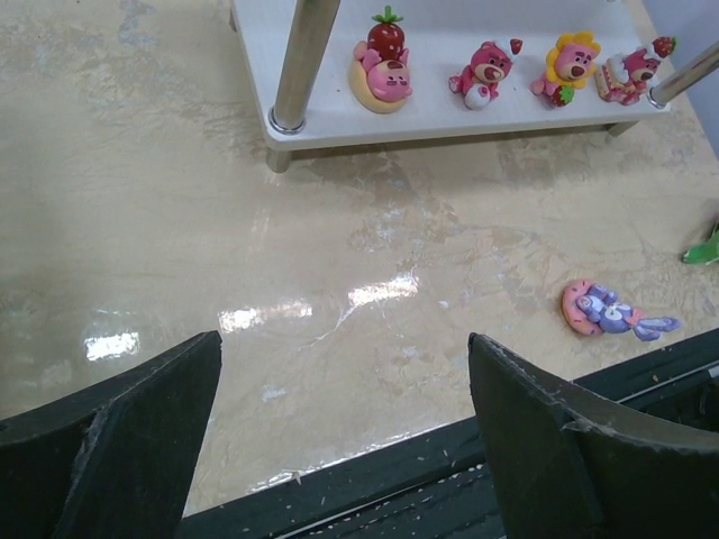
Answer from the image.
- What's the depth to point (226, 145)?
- Estimated at 407 millimeters.
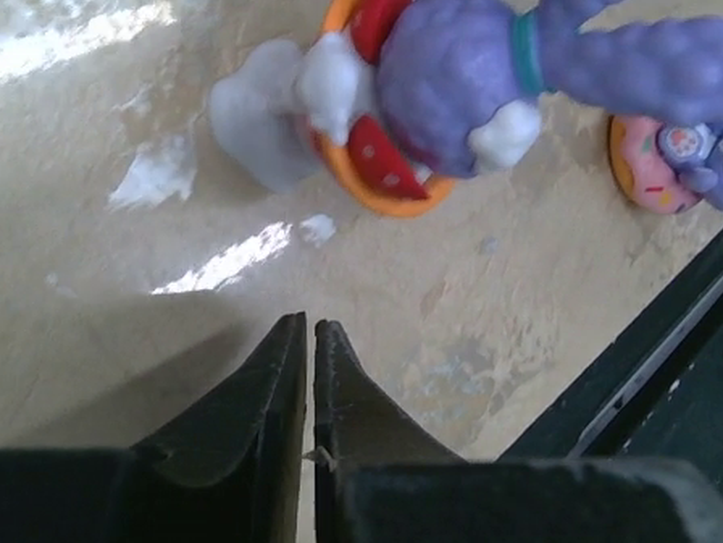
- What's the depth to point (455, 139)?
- Estimated at 114 millimeters.
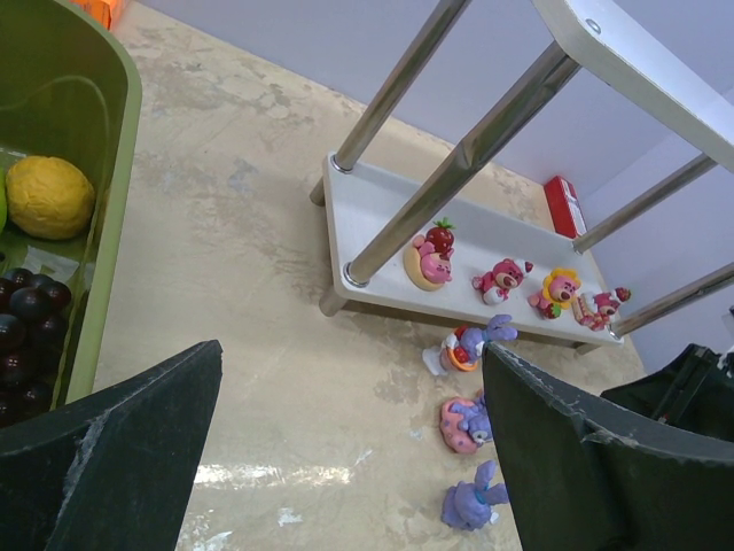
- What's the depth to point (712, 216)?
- Estimated at 822 millimeters.
